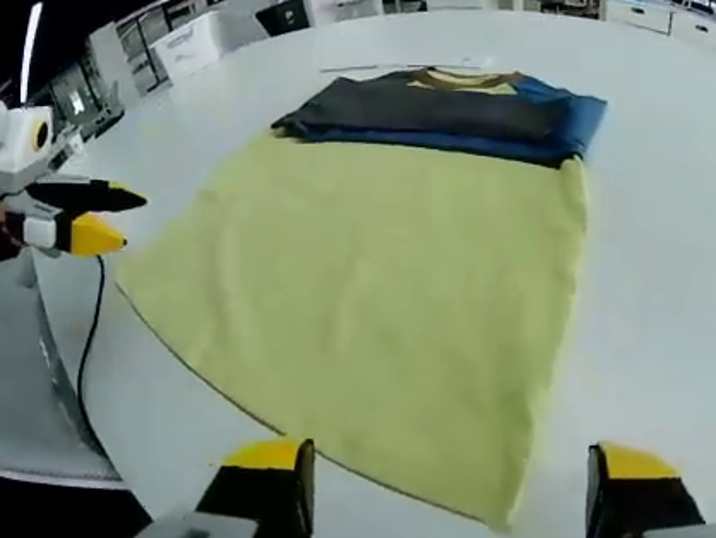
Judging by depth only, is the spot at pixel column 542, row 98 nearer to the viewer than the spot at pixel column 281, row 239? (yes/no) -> no
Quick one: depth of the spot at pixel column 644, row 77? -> 33.1 centimetres
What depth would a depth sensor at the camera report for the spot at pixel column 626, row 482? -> 6.2 centimetres
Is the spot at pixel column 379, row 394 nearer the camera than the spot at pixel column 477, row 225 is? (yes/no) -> yes
